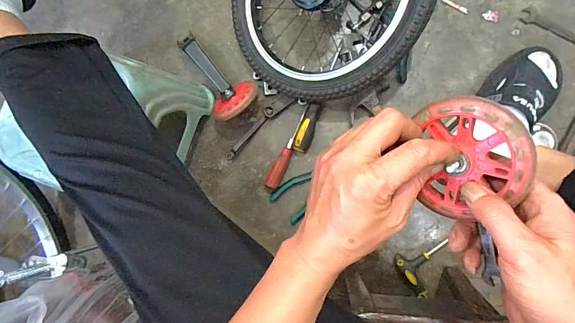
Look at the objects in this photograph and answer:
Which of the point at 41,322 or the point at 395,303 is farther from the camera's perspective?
the point at 395,303

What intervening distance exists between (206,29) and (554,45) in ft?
2.25

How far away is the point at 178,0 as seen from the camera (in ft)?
2.49

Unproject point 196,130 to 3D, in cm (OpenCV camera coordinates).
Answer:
(-19.0, -6.5, 73.1)

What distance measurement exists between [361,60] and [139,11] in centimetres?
51.0

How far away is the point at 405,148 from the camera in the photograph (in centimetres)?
25.1

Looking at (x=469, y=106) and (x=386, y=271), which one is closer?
(x=469, y=106)

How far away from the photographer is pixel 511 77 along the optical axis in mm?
591

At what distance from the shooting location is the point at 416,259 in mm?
667

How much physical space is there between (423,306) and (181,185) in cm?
51.0

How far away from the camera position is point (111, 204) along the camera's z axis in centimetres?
42.5

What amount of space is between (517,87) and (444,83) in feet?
0.45

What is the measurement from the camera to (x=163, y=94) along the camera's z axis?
0.58 metres

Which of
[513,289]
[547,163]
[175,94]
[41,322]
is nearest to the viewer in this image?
[513,289]

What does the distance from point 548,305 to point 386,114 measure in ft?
0.56

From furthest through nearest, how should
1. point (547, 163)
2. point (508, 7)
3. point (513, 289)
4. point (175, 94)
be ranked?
point (508, 7)
point (175, 94)
point (547, 163)
point (513, 289)

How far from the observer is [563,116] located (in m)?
0.65

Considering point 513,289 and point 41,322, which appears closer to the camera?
point 513,289

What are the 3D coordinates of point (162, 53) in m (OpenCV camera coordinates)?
(-0.271, -0.234, 0.757)

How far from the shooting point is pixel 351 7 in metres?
0.70

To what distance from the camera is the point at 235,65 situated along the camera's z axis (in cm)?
73.5

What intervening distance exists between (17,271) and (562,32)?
1.01 metres

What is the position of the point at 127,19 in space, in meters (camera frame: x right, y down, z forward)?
(-0.353, -0.314, 0.771)
